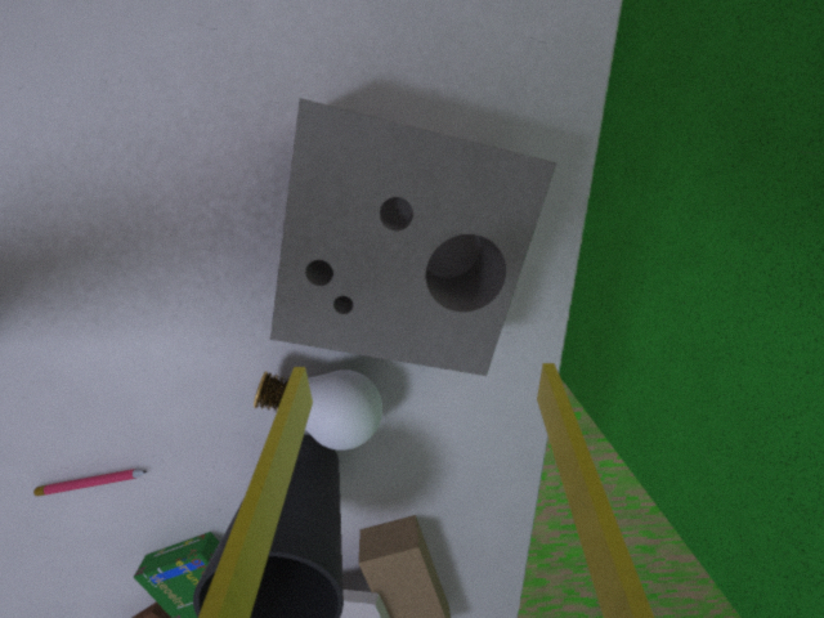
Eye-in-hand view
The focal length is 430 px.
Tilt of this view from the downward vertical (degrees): 22 degrees
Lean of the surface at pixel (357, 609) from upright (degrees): 71 degrees
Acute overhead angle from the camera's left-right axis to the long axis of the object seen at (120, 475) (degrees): 10 degrees
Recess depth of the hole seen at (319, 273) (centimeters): 2 centimeters
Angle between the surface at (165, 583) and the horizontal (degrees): 0 degrees
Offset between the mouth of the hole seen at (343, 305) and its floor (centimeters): 2 centimeters
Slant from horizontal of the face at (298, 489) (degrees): 84 degrees
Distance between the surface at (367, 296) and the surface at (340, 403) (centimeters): 8 centimeters
